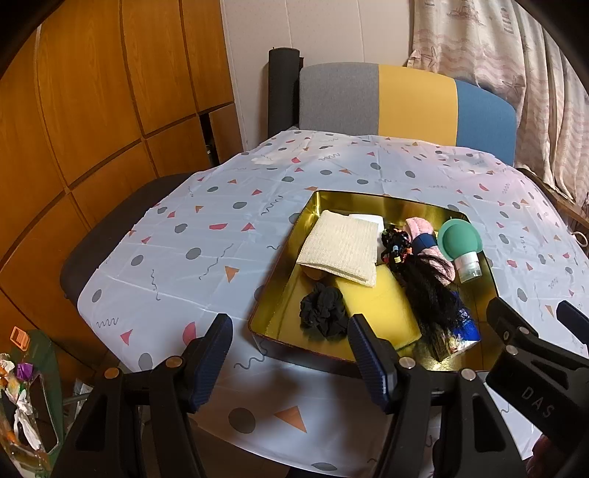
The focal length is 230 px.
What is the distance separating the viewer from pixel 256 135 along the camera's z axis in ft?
4.430

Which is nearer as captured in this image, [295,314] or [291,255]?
[295,314]

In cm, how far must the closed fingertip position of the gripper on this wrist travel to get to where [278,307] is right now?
14.1

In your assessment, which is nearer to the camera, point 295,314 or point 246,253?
point 295,314

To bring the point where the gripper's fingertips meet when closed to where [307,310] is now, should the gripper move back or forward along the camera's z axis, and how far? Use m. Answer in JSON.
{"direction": "forward", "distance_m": 0.106}

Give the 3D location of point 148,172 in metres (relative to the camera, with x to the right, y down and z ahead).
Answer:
(-0.581, -0.347, 0.756)

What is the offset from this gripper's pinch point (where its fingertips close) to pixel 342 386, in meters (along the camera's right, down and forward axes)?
(0.053, 0.094, 0.063)

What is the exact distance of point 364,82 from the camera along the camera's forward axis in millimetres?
740

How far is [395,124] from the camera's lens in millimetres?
795

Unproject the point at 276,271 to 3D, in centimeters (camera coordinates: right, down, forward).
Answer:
(-1.5, 1.7, 25.6)

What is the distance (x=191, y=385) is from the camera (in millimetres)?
65

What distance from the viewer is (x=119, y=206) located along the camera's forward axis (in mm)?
595

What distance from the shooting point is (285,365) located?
218mm

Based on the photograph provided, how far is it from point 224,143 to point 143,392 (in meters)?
1.388

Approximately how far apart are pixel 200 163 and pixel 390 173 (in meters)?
0.956

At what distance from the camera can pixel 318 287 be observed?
0.828 ft

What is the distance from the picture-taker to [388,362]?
0.232ft

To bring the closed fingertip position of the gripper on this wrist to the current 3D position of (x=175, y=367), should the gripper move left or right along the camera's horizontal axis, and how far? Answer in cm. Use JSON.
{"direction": "left", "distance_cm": 4.2}

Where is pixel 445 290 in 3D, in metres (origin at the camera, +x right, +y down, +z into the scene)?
(0.159, 0.035, 0.190)

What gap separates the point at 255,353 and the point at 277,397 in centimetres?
5.6

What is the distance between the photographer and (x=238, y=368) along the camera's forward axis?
219 mm

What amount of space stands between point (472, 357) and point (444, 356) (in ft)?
0.173

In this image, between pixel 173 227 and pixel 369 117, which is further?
pixel 369 117

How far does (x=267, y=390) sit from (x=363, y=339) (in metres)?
0.158

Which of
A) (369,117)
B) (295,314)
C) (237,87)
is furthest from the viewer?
(237,87)

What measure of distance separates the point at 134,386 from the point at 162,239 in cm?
41.5

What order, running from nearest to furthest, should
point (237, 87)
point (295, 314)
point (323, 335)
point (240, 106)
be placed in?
point (323, 335), point (295, 314), point (237, 87), point (240, 106)
